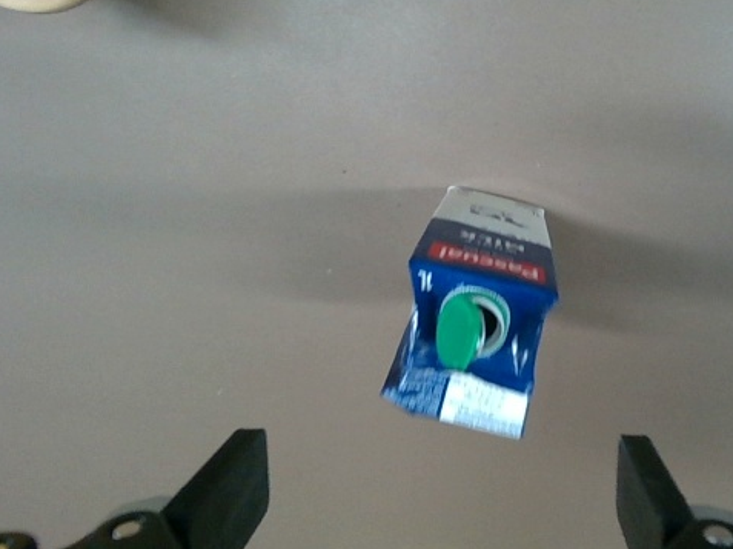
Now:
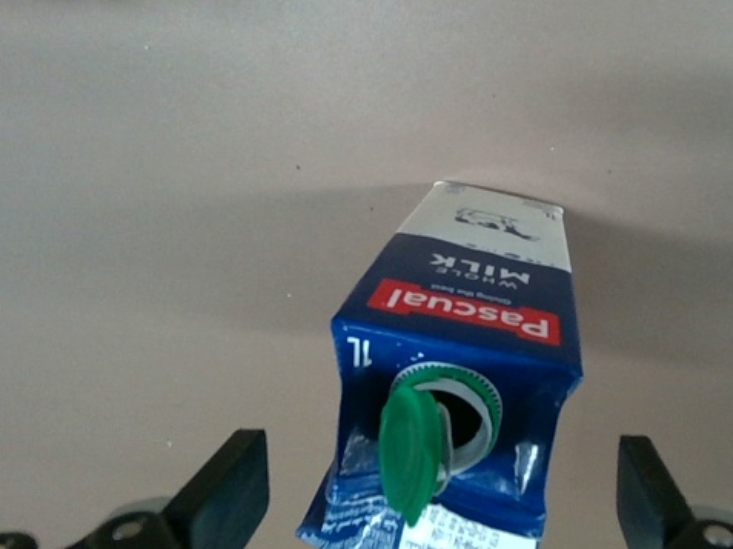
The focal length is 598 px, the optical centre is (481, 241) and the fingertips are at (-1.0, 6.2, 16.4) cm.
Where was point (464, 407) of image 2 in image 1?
[488, 313]
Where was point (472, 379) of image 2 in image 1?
[493, 298]
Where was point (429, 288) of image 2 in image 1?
[463, 248]
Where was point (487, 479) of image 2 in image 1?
[499, 360]
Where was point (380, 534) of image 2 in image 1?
[431, 395]
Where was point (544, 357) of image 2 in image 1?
[536, 288]
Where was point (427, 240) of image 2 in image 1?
[455, 223]
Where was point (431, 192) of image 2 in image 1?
[448, 193]
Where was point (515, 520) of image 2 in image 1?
[515, 385]
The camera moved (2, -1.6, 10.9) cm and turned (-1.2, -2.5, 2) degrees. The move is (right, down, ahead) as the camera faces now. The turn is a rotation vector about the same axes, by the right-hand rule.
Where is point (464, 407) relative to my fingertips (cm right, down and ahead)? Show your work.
In image 1: (488, 313)
Lens distortion: small
With the camera's turn undone = (488, 313) rotated by (1.2, 2.5, -2) degrees = (516, 300)
Shift in y = 300 − 407 = -107 px
Pixels from centre = 300 − 241 = 59 px
Depth = (focal length × move down − pixels from centre × move ahead) ÷ shift = (598 × (-1.6) − 59 × 10.9) ÷ (-107) = (-956.8 − 643.1) ÷ (-107) = -1599.9 ÷ (-107) = 15.0 cm
Right of the camera = (x − centre x) × depth ÷ focal length = (464 − 481) × 15.0 ÷ 598 = -0.4 cm
Down from the camera = (y − centre y) × depth ÷ focal length = (407 − 241) × 15.0 ÷ 598 = 4.2 cm
From the fingertips = (right, down, depth) − fingertips = (-0.4, 4.2, 15.0) − (-1.0, 6.2, 16.4) = (0.6, -2.0, -1.4) cm
Between the fingers? no
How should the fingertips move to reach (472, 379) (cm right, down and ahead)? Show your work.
In image 1: (493, 298)
Lens distortion: small
With the camera's turn undone = (493, 298) rotated by (1.2, 2.5, -2) degrees = (521, 285)
Shift in y = 285 − 379 = -94 px
Pixels from centre = 285 − 241 = 44 px
Depth = (focal length × move down − pixels from centre × move ahead) ÷ shift = (598 × (-1.6) − 44 × 10.9) ÷ (-94) = (-956.8 − 479.6) ÷ (-94) = -1436.4 ÷ (-94) = 15.3 cm
Right of the camera = (x − centre x) × depth ÷ focal length = (472 − 481) × 15.3 ÷ 598 = -0.2 cm
Down from the camera = (y − centre y) × depth ÷ focal length = (379 − 241) × 15.3 ÷ 598 = 3.5 cm
From the fingertips = (right, down, depth) − fingertips = (-0.2, 3.5, 15.3) − (-1.0, 6.2, 16.4) = (0.8, -2.7, -1.1) cm
Between the fingers? no
